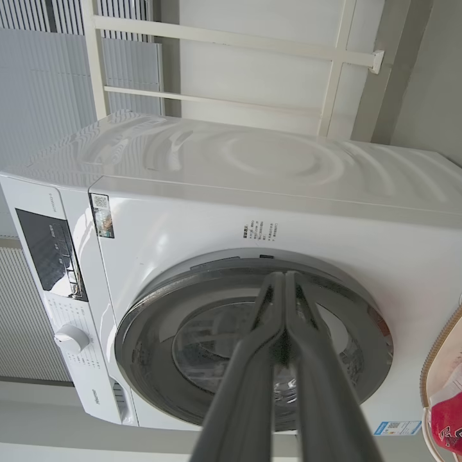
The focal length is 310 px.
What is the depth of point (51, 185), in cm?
41.2
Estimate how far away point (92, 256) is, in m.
0.467
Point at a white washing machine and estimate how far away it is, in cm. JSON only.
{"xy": [168, 206], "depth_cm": 41.6}
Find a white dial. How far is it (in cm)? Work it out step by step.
Position in the image: (71, 339)
Edge pixels: (60, 328), (82, 350)
Span in pixels = √((82 - 60)² + (350 - 328)²) = 31 px
True span ≈ 5.6 cm
Distance = focal length · true span / span in pixels = 310 · 5.6 / 31 = 56.0 cm
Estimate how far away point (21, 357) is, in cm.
181.7
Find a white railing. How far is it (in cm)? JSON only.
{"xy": [336, 53], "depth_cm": 105.2}
